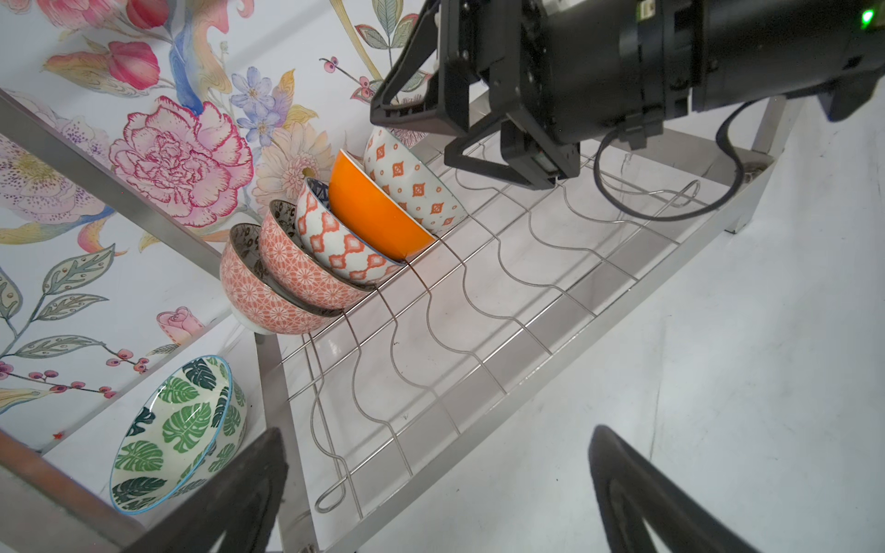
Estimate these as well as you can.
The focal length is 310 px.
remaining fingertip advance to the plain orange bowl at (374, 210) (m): 0.172
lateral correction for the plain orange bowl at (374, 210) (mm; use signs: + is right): -50
